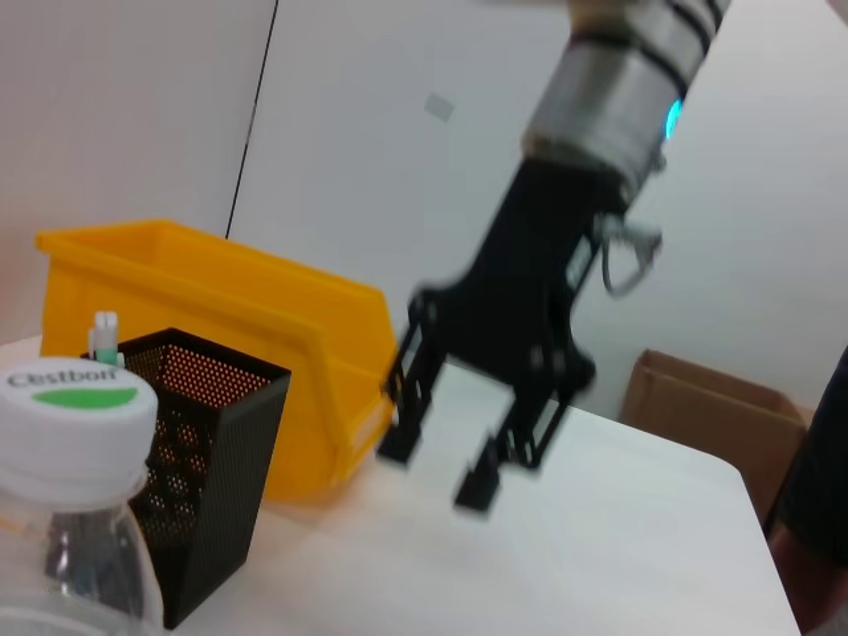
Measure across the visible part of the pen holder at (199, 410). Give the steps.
Actual size ≈ 12.2 cm
Edges: (203, 339), (221, 584)
Apparent size = √((221 - 203)² + (584 - 339)²) = 246 px
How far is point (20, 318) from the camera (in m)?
0.619
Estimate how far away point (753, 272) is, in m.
2.662
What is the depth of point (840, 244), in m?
2.599
